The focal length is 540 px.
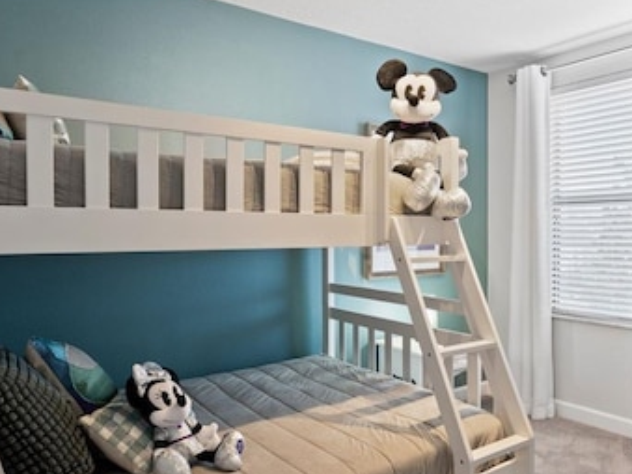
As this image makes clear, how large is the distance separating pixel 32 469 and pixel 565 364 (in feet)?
9.95

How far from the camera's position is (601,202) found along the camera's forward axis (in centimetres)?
314

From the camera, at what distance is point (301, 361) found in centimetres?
281

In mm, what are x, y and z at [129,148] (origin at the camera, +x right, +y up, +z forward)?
(-826, 402, 2536)

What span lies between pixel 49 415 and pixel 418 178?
53.3 inches

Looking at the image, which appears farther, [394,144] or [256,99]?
[256,99]

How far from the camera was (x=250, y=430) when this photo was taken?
75.0 inches

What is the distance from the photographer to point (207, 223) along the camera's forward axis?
1560 mm

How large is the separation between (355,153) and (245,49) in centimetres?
122

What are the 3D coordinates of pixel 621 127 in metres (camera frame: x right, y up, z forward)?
(1.81, 0.64, 3.01)

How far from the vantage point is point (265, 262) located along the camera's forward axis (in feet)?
9.48

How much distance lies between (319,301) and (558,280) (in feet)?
5.28

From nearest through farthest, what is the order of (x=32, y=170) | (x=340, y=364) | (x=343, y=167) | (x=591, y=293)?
(x=32, y=170)
(x=343, y=167)
(x=340, y=364)
(x=591, y=293)

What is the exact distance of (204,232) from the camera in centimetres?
155

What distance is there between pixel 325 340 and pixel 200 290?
29.9 inches

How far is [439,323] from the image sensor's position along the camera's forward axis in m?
3.65

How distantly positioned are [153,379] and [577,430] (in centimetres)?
264

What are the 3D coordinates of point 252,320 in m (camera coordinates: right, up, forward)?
(-0.31, -0.43, 2.86)

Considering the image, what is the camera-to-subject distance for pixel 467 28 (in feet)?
9.75

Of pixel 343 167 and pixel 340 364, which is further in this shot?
pixel 340 364

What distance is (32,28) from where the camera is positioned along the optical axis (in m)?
2.35

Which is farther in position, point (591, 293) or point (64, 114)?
point (591, 293)

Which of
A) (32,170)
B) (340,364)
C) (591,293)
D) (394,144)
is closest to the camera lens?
(32,170)
